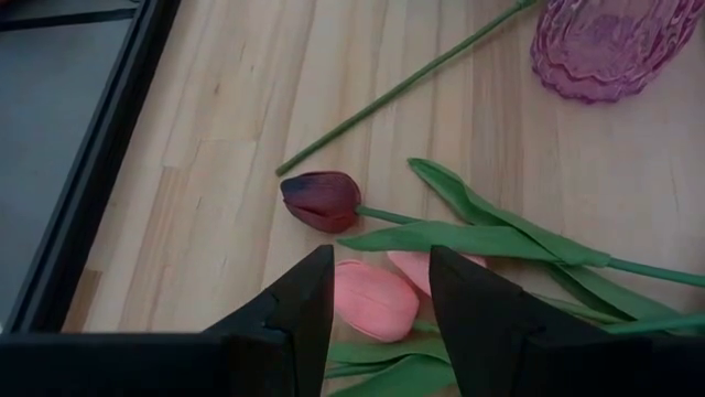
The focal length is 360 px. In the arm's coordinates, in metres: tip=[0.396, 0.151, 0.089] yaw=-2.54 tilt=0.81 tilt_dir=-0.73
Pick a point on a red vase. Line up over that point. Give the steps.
Red vase: pixel (606, 44)
Spot straight below the gripper: (411, 299)
Offset right in the image ≈ 0.106 m
Offset up in the image ≈ 0.116 m
Image right, in the arm's axes = (cos(yaw), sin(yaw)) = (cos(-2.54), sin(-2.54)) = (-0.824, -0.566)
Image up, in the arm's axes = (-sin(yaw), cos(yaw)) = (0.566, -0.824)
Move = offset right × image right + offset up × image up = 0.106 × (-0.824, -0.566) + 0.116 × (0.566, -0.824) = (-0.022, -0.156) m
New position = tip + move = (0.396, 0.151) + (-0.022, -0.156) = (0.374, -0.005) m
Distance to move = √((-0.022)² + (-0.156)²) = 0.158 m
Lined up to begin with (within 0.02 m)? 0.158 ≥ 0.02, so no
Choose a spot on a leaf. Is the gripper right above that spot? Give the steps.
Leaf: pixel (474, 208)
Spot straight below the gripper: (411, 299)
Offset right in the image ≈ 0.034 m
Offset up in the image ≈ 0.047 m
Image right, in the arm's axes = (cos(yaw), sin(yaw)) = (cos(-2.54), sin(-2.54)) = (-0.824, -0.566)
Image up, in the arm's axes = (-sin(yaw), cos(yaw)) = (0.566, -0.824)
Move = offset right × image right + offset up × image up = 0.034 × (-0.824, -0.566) + 0.047 × (0.566, -0.824) = (-0.001, -0.058) m
New position = tip + move = (0.396, 0.151) + (-0.001, -0.058) = (0.395, 0.093) m
Distance to move = √((-0.001)² + (-0.058)²) = 0.058 m
Lined up (within 0.02 m)? 0.058 ≥ 0.02, so no
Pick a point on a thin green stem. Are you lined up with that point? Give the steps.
Thin green stem: pixel (647, 325)
Spot straight below the gripper: (411, 299)
Offset right in the image ≈ 0.098 m
Offset up in the image ≈ -0.014 m
Image right, in the arm's axes = (cos(yaw), sin(yaw)) = (cos(-2.54), sin(-2.54)) = (-0.824, -0.566)
Image up, in the arm's axes = (-sin(yaw), cos(yaw)) = (0.566, -0.824)
Move = offset right × image right + offset up × image up = 0.098 × (-0.824, -0.566) + (-0.014) × (0.566, -0.824) = (-0.089, -0.044) m
New position = tip + move = (0.396, 0.151) + (-0.089, -0.044) = (0.307, 0.107) m
Distance to move = √((-0.089)² + (-0.044)²) = 0.099 m
Lined up (within 0.02 m)? 0.099 ≥ 0.02, so no
